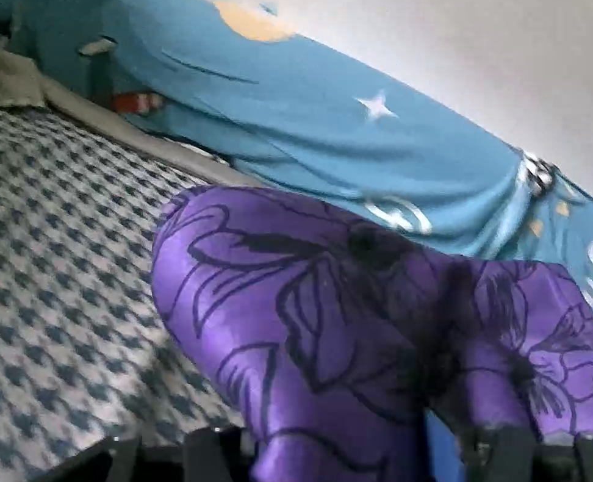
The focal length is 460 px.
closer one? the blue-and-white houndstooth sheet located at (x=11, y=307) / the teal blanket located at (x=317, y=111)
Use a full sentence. Of the blue-and-white houndstooth sheet located at (x=11, y=307) and the teal blanket located at (x=317, y=111), nearest the camera position is the blue-and-white houndstooth sheet.
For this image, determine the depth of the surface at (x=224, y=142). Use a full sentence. The surface at (x=224, y=142) is at a depth of 49.8cm.
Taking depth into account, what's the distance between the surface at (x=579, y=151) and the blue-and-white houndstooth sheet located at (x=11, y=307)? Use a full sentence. The blue-and-white houndstooth sheet located at (x=11, y=307) lies at a distance from the surface at (x=579, y=151) of about 64.8cm.
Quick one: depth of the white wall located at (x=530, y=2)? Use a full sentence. Measured from the camera, the white wall located at (x=530, y=2) is 46.5cm away.
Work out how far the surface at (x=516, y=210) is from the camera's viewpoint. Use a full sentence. From where the picture was taken, the surface at (x=516, y=210) is about 46.8cm away.
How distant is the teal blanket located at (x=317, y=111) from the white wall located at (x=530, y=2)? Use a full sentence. The 3D distance between the white wall located at (x=530, y=2) and the teal blanket located at (x=317, y=111) comes to 31.6cm.
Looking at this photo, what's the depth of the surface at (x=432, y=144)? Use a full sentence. In this image, the depth of the surface at (x=432, y=144) is roughly 48.1cm.
